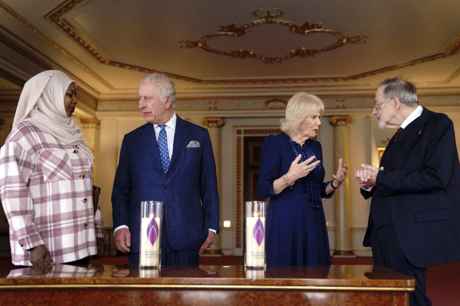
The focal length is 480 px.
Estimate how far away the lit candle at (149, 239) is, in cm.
166.3
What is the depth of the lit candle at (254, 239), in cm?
164.2
